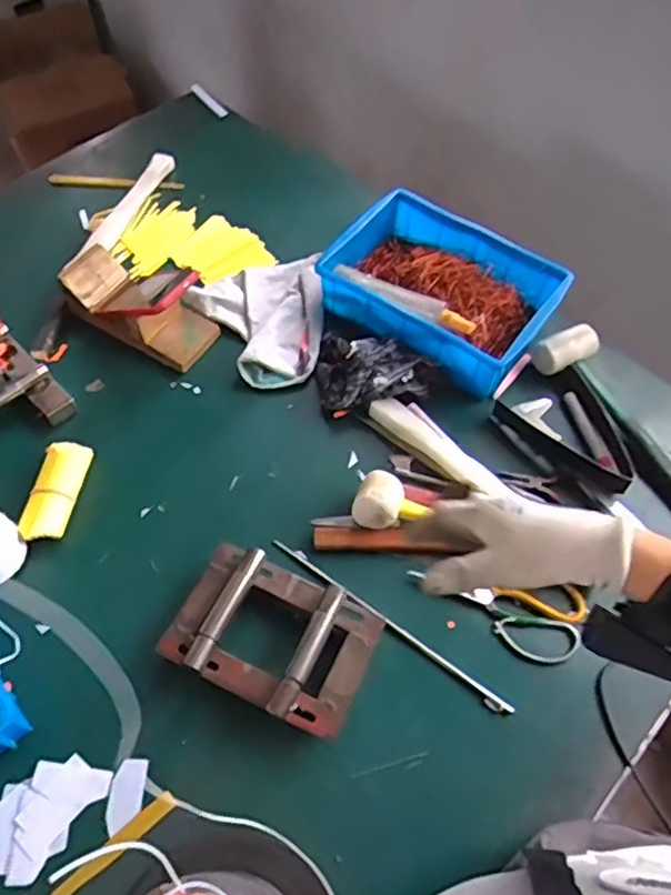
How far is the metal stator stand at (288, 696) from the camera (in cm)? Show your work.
Opposite edges: (191, 590), (362, 681)
True size ≈ 19.8 cm
Apparent size = √((362 − 191)² + (681 − 590)²) = 194 px
Focal length ≈ 660 px
Distance from the camera = focal length × true size ÷ apparent size = 660 × 19.8 ÷ 194 = 67.4 cm
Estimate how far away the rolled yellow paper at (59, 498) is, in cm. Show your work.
Opposite edges: (72, 442), (34, 541)
True size ≈ 12.1 cm
Apparent size = √((72 − 34)² + (541 − 442)²) = 106 px
Distance from the camera = focal length × true size ÷ apparent size = 660 × 12.1 ÷ 106 = 75.3 cm
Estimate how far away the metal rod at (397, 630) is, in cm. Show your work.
Opposite edges: (275, 540), (509, 714)
True size ≈ 31.1 cm
Apparent size = √((509 − 275)² + (714 − 540)²) = 292 px
Distance from the camera = focal length × true size ÷ apparent size = 660 × 31.1 ÷ 292 = 70.3 cm
